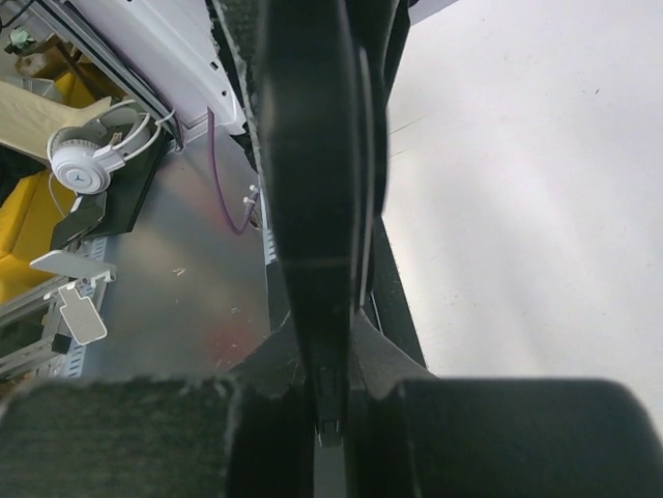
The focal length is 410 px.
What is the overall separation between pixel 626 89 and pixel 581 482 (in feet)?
1.73

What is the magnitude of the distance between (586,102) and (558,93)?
0.03 m

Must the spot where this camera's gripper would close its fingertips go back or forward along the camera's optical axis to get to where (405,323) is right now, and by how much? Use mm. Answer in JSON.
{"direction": "forward", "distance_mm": 263}

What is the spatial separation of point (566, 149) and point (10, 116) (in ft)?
7.34

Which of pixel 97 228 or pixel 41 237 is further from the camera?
pixel 41 237

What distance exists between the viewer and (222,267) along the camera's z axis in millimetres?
569

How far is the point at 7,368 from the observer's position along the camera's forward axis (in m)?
0.65

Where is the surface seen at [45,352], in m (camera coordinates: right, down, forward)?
(-0.454, 0.154, 0.632)

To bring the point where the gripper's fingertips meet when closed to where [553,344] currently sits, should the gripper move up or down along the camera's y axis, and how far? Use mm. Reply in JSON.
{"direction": "down", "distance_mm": 60}

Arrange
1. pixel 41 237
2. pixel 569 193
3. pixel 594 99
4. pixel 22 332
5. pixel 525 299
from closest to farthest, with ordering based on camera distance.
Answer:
pixel 525 299
pixel 569 193
pixel 594 99
pixel 22 332
pixel 41 237

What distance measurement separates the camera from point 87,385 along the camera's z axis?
0.04m

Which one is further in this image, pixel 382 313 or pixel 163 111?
pixel 163 111

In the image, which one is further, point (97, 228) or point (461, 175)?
point (97, 228)

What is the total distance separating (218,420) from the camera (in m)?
0.04

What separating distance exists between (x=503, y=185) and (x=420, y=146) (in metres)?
0.12

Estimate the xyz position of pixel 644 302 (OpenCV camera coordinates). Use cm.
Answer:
(25.6, 3.9, 32.8)

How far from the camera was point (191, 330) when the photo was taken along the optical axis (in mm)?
537

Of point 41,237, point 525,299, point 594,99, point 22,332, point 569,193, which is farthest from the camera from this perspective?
point 41,237

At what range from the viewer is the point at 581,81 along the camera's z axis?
1.487 feet

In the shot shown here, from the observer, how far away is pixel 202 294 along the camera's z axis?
1.836 ft

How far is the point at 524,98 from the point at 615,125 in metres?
0.10

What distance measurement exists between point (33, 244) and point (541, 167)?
2334mm

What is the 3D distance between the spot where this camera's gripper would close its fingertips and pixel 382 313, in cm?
28.8

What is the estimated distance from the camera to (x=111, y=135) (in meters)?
0.83

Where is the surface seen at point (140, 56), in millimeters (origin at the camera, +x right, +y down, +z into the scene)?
(-318, -326, 661)

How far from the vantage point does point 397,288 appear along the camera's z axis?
43.6cm

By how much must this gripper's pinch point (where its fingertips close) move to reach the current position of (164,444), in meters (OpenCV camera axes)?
(-0.012, -0.003, -0.118)
